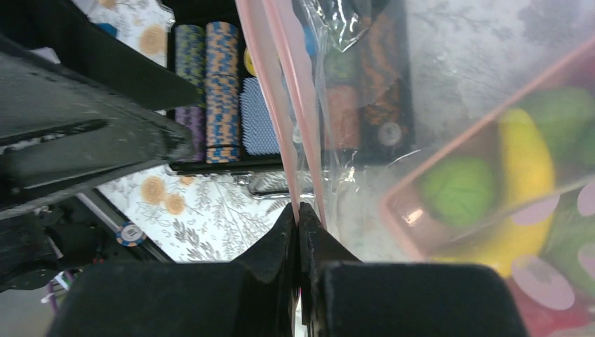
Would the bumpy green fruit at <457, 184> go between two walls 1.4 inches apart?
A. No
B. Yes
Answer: A
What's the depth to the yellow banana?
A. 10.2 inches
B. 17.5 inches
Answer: A
